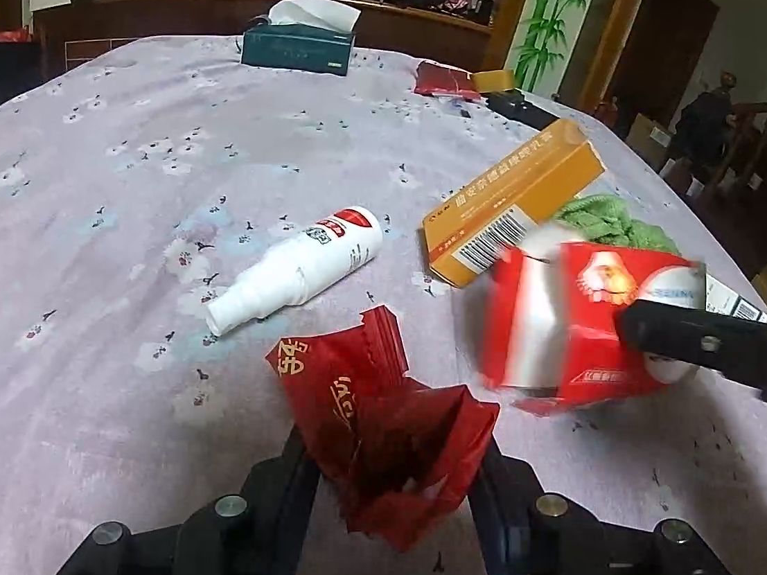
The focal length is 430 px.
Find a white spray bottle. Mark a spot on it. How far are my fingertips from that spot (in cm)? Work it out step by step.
Where the fingertips would meet: at (390, 425), depth ≈ 13.1 cm
White spray bottle: at (305, 269), depth ≈ 18.4 cm
Forward = object depth - fingertip depth = 18.4 - 13.1 = 5.3 cm
Right of the fingertips ≈ -3.8 cm
Down from the fingertips ≈ -5.4 cm
Total distance = sqrt(forward^2 + right^2 + down^2) = sqrt(5.3^2 + (-3.8)^2 + (-5.4)^2) = 8.5 cm
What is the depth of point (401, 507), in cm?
8.7
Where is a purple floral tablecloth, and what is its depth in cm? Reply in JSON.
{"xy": [83, 165], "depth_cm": 24.8}
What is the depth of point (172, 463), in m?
0.131
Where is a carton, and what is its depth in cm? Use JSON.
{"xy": [575, 325], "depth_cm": 15.3}
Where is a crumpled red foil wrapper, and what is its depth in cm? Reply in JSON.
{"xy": [388, 429], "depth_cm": 9.9}
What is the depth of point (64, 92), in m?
0.347
